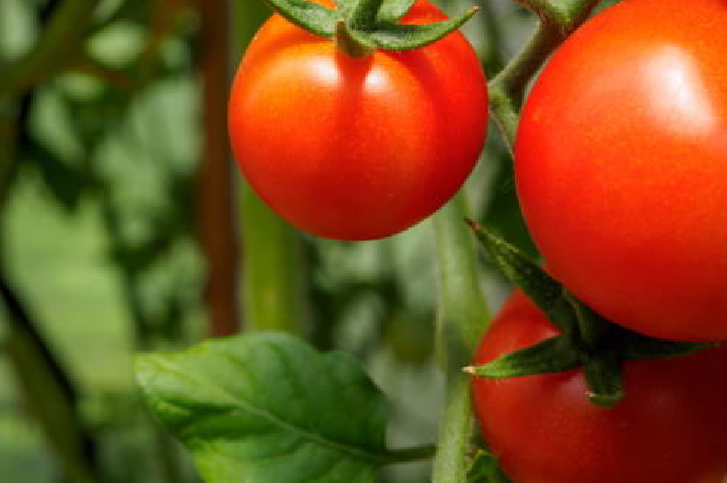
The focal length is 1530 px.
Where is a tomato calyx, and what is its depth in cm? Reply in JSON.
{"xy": [574, 331], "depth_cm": 25.7}
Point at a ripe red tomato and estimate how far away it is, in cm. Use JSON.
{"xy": [356, 126], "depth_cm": 24.4}
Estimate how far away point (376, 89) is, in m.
0.244
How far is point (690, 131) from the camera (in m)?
0.225
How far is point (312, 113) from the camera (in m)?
0.245
